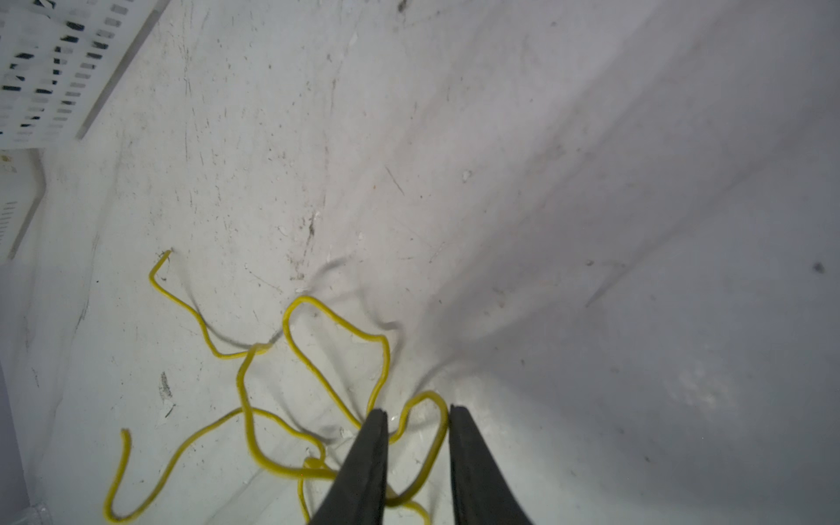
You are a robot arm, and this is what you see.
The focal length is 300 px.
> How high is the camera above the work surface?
It's 108 millimeters up.
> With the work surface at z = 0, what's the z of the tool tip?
The drop is 28 millimeters.
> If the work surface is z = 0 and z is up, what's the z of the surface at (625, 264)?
It's 0 millimeters up.
